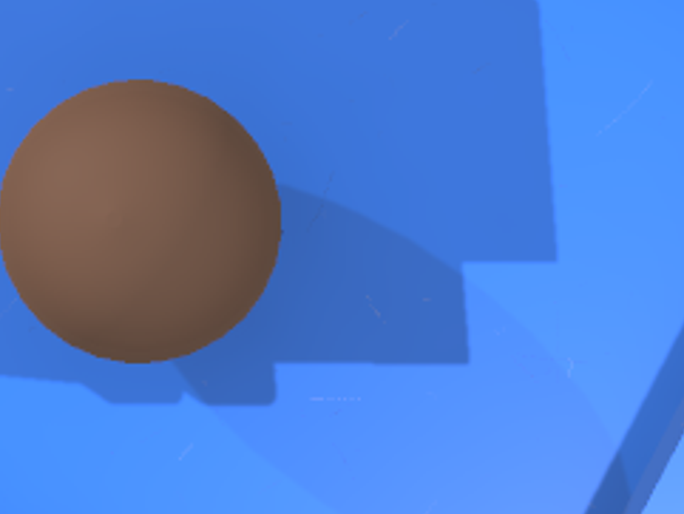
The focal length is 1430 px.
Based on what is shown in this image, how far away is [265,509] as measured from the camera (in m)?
0.156

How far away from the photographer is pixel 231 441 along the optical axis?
156mm

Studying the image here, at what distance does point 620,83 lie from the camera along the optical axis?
0.506 ft

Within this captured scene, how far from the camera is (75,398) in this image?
0.156 meters

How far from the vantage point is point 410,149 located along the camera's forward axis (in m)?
0.155

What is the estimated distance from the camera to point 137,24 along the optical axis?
0.511 feet

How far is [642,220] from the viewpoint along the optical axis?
0.154 metres

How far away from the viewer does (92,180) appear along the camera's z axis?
128 millimetres

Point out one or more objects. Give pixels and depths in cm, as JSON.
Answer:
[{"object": "tray", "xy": [429, 103], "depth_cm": 15.5}, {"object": "ball", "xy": [140, 222], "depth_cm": 12.8}]
